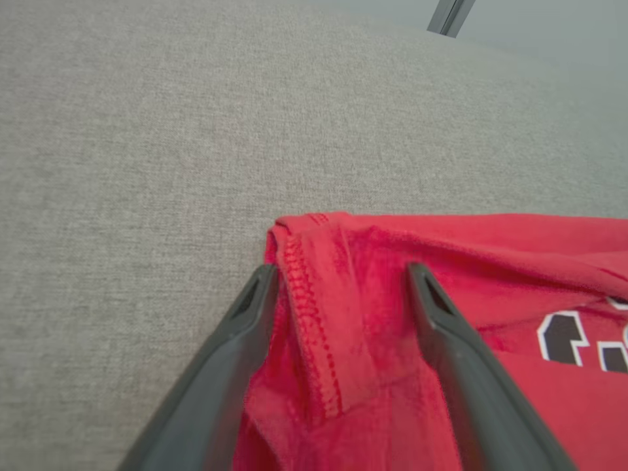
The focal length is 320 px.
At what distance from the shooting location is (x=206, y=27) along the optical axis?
224 millimetres

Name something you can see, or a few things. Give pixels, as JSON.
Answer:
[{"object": "red hem", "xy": [317, 314]}]

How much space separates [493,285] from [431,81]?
178 millimetres

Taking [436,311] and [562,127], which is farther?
[562,127]

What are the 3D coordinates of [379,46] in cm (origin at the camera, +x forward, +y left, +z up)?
(26.0, -5.4, 15.5)

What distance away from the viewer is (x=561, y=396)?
0.117m

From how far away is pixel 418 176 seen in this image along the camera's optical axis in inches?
6.78

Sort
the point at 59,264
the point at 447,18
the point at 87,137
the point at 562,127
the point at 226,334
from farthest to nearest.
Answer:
1. the point at 447,18
2. the point at 562,127
3. the point at 87,137
4. the point at 59,264
5. the point at 226,334

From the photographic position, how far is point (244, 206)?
14.3 centimetres

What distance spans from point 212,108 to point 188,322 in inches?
4.50

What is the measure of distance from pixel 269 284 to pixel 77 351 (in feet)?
0.214

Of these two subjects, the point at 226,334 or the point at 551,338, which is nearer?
the point at 226,334

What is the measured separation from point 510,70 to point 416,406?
33.0cm

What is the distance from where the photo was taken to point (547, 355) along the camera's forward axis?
0.127 m

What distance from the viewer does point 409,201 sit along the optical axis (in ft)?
0.528

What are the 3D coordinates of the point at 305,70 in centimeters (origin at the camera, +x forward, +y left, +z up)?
(21.3, 0.5, 10.8)

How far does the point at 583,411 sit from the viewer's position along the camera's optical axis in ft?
0.372

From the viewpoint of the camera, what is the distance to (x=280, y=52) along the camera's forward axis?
0.221m
